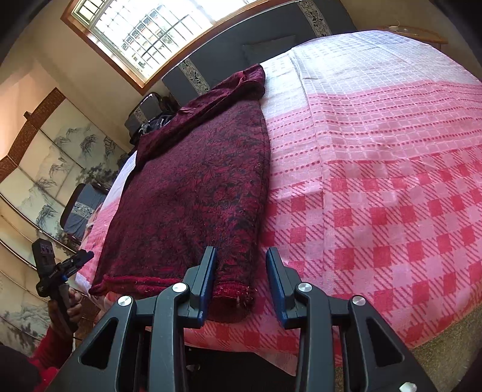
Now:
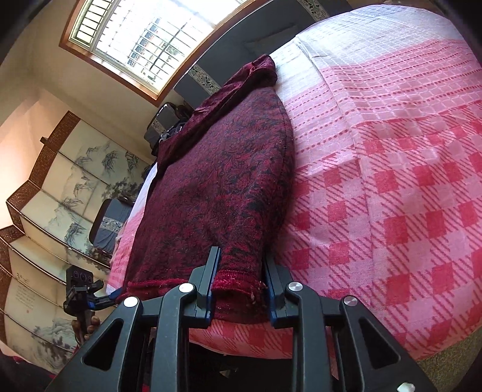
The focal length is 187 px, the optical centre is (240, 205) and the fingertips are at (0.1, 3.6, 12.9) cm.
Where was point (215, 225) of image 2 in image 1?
[192, 232]
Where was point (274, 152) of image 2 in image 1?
[254, 175]
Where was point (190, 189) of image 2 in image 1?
[168, 192]
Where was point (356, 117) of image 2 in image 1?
[330, 153]
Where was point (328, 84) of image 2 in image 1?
[312, 112]
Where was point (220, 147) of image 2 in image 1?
[201, 156]
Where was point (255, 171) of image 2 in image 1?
[234, 189]
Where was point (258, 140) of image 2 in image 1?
[238, 158]
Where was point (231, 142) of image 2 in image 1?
[212, 153]
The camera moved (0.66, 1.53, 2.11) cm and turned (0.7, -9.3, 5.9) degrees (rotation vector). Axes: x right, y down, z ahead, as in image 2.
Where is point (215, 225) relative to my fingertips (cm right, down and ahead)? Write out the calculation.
Match in image 1: (192, 232)
Lens distortion: small
Corrected for the turn = (192, 232) rotated by (-0.7, 9.3, -5.9) degrees = (226, 237)
Parallax in y = 237 - 225 = 12 px
Pixels from centre = 237 - 205 = 32 px
Depth = (focal length * move down - pixels from centre * move ahead) / parallax = (187 * 1.53 - 32 * 2.11) / 12 = (286.11 - 67.52) / 12 = 218.59 / 12 = 18.2 cm
Right of the camera = (x - centre x) * depth / focal length = (215 - 240) * 18.2 / 187 = -2.4 cm
Down from the camera = (y - centre y) * depth / focal length = (225 - 205) * 18.2 / 187 = 1.9 cm
From the fingertips = (right, down, depth) - fingertips = (-2.4, 1.9, 18.2) - (0.1, 3.6, 12.9) = (-2.5, -1.7, 5.3) cm
Between the fingers? no
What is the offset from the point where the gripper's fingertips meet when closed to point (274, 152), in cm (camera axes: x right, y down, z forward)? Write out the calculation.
Match in image 1: (254, 175)
Lens distortion: too large to triangulate
Depth ≈ 15.3 cm
Right of the camera ≈ 2.9 cm
Down from the camera ≈ -4.5 cm
From the fingertips = (right, down, depth) - fingertips = (2.9, -4.5, 15.3) - (0.1, 3.6, 12.9) = (2.8, -8.1, 2.4) cm
Between the fingers? no
